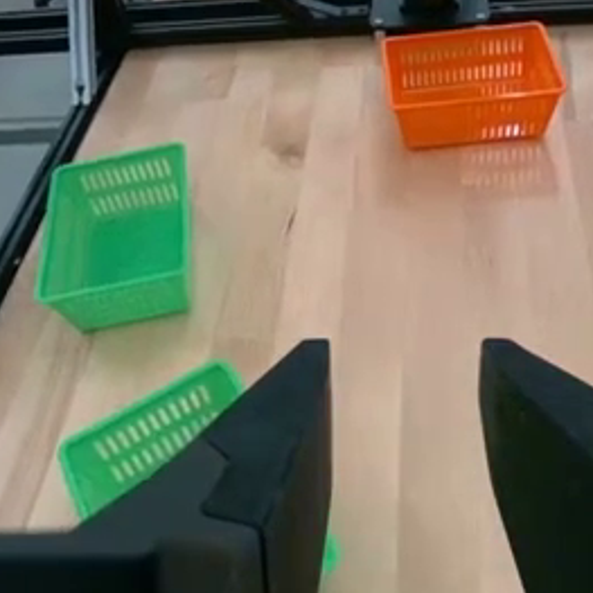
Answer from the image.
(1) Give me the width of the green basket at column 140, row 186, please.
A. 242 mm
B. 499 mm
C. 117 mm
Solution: C
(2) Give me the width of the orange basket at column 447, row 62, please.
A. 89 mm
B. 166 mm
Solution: B
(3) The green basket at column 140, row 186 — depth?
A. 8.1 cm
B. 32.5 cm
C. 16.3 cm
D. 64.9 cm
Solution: D
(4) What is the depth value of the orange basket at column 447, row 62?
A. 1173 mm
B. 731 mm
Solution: B
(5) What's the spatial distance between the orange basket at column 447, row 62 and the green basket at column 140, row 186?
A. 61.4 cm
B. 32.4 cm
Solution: B
